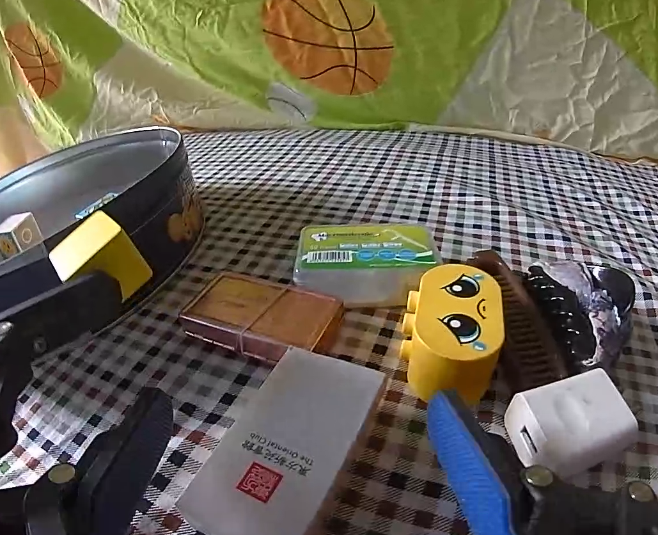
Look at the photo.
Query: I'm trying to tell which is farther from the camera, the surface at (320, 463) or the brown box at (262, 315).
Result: The brown box at (262, 315).
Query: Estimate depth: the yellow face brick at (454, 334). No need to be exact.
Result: 145mm.
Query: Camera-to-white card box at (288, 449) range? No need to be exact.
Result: 114mm.
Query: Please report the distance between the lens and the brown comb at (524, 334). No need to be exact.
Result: 166mm.
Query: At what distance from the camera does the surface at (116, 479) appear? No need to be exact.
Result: 68mm.
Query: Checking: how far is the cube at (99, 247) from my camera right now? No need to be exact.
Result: 120mm.
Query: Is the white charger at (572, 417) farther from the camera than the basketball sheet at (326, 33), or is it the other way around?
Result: The basketball sheet.
